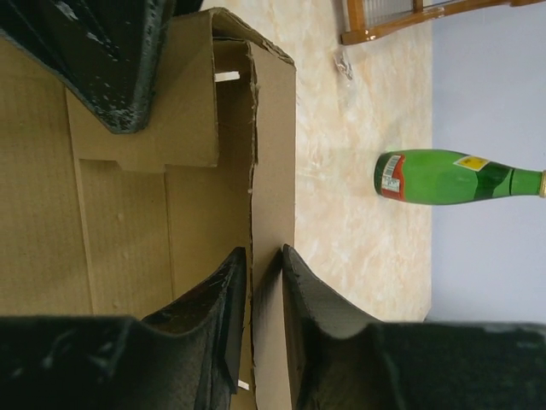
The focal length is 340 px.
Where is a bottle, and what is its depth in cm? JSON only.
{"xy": [429, 177], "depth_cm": 38.5}
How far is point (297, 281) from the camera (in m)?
0.10
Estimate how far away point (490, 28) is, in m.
0.49
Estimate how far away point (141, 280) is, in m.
0.20
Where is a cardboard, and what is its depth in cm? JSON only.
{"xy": [118, 222], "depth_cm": 18.5}
